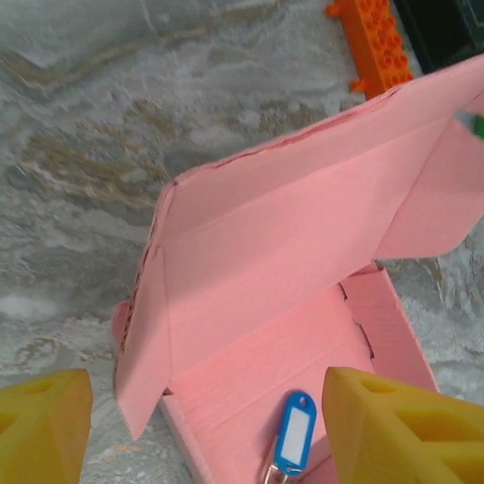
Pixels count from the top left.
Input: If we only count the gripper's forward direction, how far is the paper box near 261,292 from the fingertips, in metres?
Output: 0.088 metres.
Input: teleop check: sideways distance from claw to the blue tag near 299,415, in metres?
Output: 0.059 metres to the right.
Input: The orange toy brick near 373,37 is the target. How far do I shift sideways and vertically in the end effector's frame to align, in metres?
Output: 0.129 metres to the right, 0.084 metres up.
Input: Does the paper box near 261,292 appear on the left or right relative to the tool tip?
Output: Right.
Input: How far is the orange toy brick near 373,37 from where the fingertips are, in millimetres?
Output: 313 millimetres.
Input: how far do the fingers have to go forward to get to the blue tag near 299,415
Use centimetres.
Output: 10.6 centimetres.
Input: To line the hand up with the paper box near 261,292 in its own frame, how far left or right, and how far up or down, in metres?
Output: 0.026 metres to the right, 0.029 metres down.
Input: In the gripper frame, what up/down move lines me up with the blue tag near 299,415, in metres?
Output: 0.131 metres down.
